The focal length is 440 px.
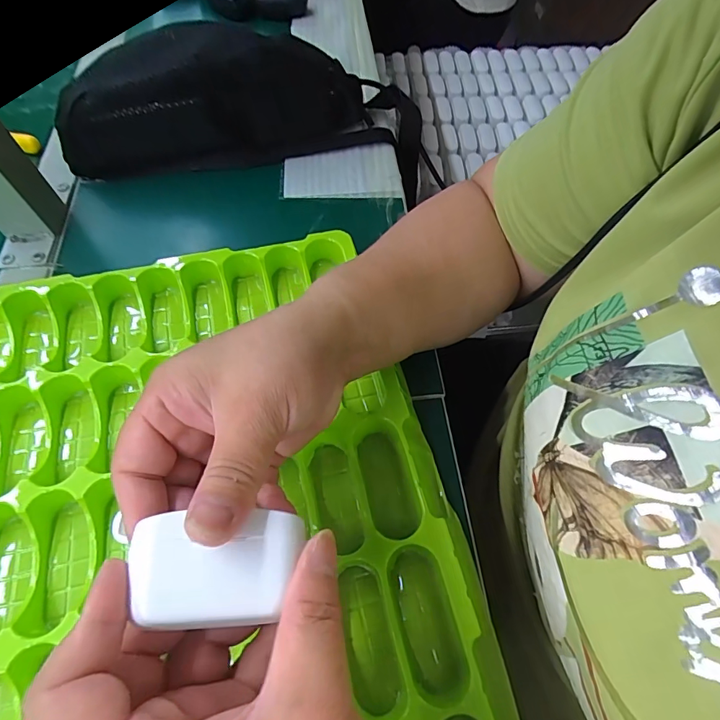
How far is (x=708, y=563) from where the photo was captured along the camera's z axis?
0.547 feet

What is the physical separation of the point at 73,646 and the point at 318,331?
0.472ft

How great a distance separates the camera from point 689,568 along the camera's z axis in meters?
0.169

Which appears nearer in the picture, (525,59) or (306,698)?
(306,698)

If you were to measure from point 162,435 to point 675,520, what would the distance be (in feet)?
0.705

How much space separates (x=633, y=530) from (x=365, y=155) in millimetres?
379

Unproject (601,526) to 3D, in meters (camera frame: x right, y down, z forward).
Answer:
(0.108, 0.074, 0.197)

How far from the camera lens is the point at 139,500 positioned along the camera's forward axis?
186 mm

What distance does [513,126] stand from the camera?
2.323 ft

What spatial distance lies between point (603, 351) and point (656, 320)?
25mm

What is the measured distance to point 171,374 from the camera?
19.3cm

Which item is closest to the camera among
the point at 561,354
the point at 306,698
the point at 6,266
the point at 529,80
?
the point at 306,698

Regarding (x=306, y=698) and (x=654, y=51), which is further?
(x=654, y=51)

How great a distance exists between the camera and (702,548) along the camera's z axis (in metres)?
0.169

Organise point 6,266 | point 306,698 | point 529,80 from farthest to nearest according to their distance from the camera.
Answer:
point 529,80 → point 6,266 → point 306,698

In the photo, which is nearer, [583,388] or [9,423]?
[583,388]

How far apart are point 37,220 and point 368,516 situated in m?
0.355

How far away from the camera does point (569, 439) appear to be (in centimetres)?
21.3

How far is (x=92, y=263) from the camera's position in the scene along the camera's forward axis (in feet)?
1.482

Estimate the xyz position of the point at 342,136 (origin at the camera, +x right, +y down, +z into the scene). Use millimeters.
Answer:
(-17, -219, 433)

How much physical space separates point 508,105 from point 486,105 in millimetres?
35

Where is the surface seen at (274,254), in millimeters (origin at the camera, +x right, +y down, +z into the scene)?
(-66, -82, 344)

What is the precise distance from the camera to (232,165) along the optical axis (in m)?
0.418
